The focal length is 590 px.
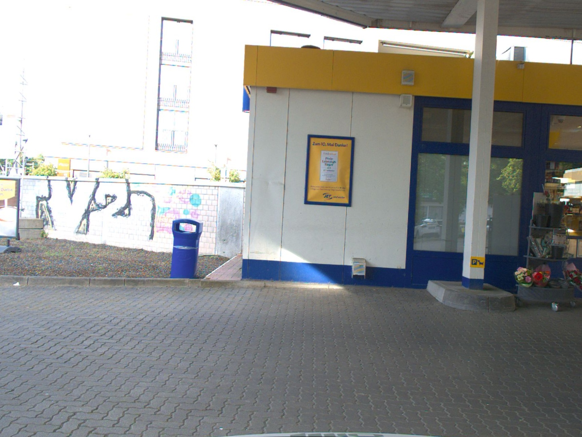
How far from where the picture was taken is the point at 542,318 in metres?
7.45

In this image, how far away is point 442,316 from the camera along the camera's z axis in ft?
24.4

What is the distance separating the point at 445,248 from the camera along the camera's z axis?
30.5 feet

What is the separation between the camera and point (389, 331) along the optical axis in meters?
6.60

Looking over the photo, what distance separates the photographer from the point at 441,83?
906 cm

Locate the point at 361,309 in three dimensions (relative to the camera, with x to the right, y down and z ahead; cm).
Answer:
(93, 115, 780)

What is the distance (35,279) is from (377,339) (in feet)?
19.2

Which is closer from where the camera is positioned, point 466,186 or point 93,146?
point 466,186

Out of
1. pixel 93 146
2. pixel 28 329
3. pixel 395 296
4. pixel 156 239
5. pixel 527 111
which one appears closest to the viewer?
pixel 28 329

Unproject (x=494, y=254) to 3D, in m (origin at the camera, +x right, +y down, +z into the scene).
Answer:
(3.22, 0.55, 9.22)

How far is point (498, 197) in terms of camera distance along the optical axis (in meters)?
9.26

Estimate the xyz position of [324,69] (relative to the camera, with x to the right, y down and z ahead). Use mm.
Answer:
(520, -2217, 9120)

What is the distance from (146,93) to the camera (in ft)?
128

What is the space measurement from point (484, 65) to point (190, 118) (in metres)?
33.1

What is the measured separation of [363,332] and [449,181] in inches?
142

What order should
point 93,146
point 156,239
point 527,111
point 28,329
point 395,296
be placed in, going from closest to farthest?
point 28,329, point 395,296, point 527,111, point 156,239, point 93,146

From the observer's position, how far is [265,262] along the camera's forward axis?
30.4 ft

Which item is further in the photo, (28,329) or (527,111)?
(527,111)

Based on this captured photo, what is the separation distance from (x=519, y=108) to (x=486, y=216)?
1.71 m

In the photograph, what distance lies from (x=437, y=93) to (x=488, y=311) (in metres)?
3.35

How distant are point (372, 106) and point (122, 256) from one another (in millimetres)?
7043

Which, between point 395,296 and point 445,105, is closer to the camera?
point 395,296

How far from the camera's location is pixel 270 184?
30.4ft
